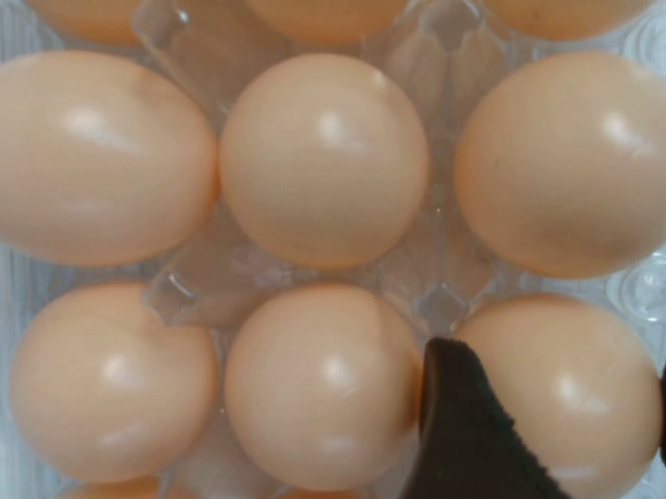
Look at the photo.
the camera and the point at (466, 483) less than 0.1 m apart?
yes
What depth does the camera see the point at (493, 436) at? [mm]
Around 79 mm.
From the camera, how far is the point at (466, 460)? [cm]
Close to 7.3 cm.
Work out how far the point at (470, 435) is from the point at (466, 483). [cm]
Straight line: 1.3 cm.
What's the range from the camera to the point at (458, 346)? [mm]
Looks like 110 mm.
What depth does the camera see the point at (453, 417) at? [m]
The depth is 0.084 m.
